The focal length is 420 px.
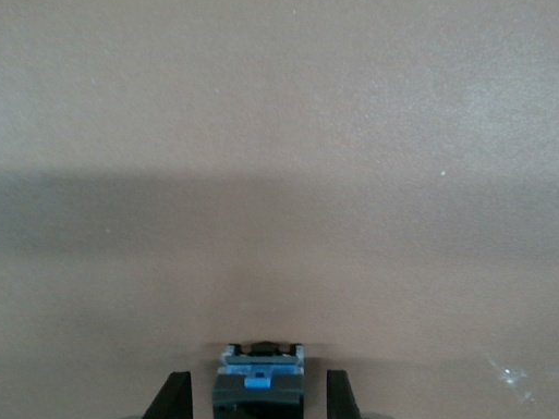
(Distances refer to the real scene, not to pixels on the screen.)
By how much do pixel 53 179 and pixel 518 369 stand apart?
193mm

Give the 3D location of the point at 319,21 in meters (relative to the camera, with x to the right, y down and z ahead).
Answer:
(0.014, -0.064, 0.148)

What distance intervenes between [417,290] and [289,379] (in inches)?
2.37

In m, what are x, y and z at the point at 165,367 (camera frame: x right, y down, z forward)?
(-0.045, 0.062, 0.162)

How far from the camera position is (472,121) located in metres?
0.152

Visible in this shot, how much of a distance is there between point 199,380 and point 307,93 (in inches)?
4.59

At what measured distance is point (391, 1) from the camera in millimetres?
147

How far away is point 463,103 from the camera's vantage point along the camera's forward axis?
152 millimetres

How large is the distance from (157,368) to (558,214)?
0.165 metres

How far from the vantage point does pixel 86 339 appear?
16.0 centimetres

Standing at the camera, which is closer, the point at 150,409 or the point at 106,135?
the point at 150,409

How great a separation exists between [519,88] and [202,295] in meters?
0.138

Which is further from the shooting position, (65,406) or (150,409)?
(65,406)

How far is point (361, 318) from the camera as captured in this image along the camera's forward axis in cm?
16.1

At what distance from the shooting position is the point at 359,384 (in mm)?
164

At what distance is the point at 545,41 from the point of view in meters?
0.149

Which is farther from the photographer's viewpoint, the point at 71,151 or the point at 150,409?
the point at 71,151

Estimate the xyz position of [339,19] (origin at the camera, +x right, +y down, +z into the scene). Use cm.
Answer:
(2.1, -6.5, 14.8)

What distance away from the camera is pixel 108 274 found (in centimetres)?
15.7

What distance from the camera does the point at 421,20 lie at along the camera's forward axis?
0.486ft

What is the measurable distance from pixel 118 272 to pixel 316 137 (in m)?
0.089
